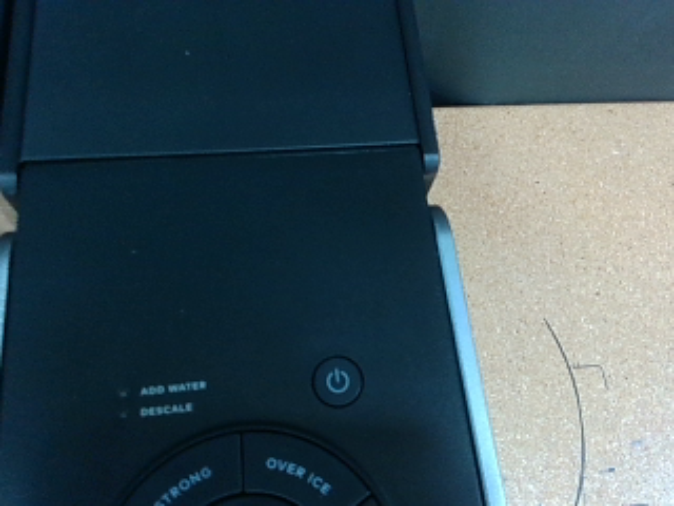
So how far away from us is the spot at (635, 26) in this picture? Give it in cm. 45.6cm
Tell me the distance from the viewpoint to the spot at (93, 20). Give it in cm. 19.0cm
Find the distance between the spot at (55, 292) and the camera. Give it in cm. 15.8cm
What's the distance from my viewpoint to the spot at (582, 325)? Give it in cm. 49.4cm
Range to the spot at (300, 439)? Give it in cm. 14.9cm
